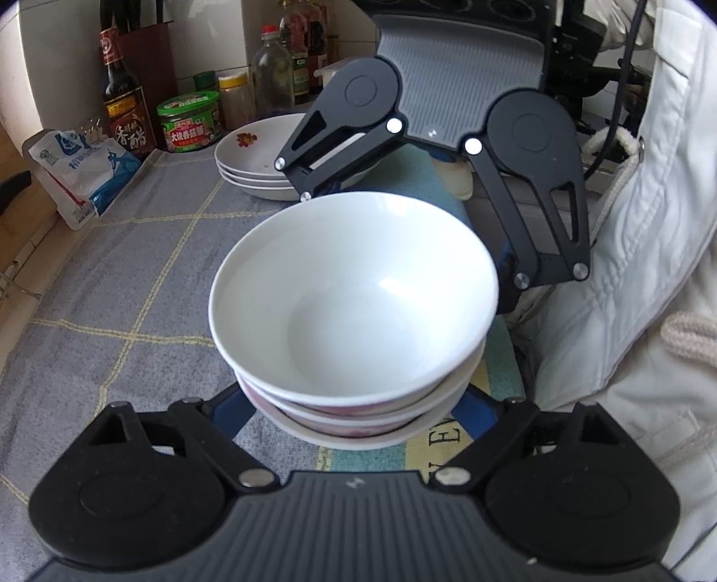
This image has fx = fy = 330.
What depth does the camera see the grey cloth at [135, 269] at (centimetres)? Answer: 24.8 cm
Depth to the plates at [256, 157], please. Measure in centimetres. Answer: 35.6 cm
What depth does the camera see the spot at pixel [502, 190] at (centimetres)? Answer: 11.0 cm
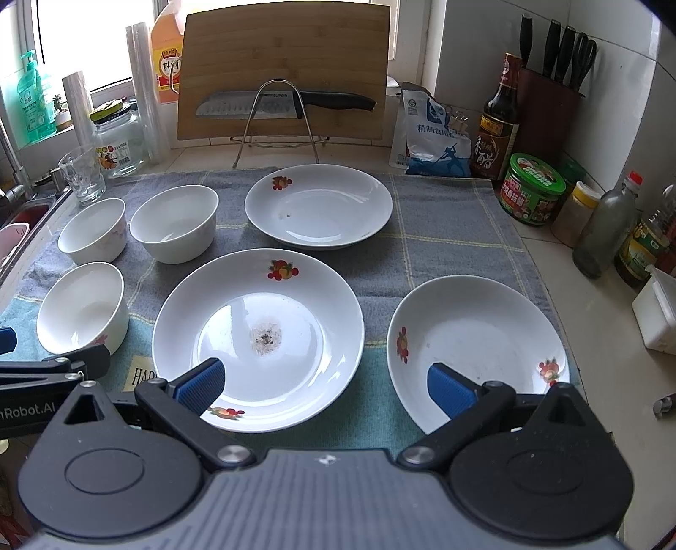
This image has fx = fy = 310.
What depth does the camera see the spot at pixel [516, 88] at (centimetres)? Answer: 35.8 cm
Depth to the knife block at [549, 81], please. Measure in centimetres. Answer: 32.7 cm
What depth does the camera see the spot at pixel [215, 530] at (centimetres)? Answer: 3.5 cm
